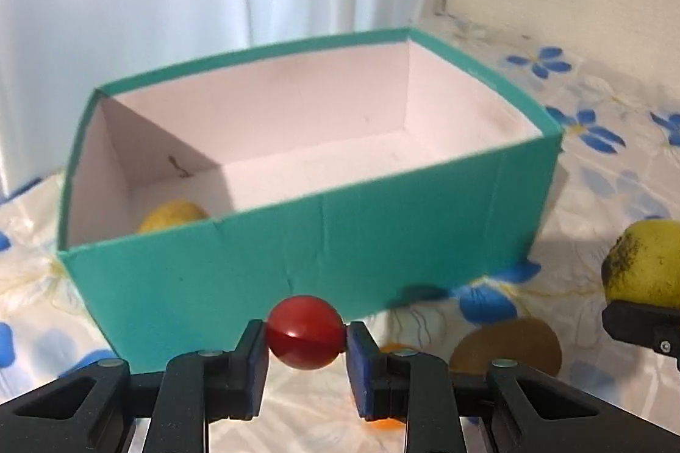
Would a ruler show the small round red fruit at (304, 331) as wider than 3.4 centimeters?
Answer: No
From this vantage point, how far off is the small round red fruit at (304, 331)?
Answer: 5.1 inches
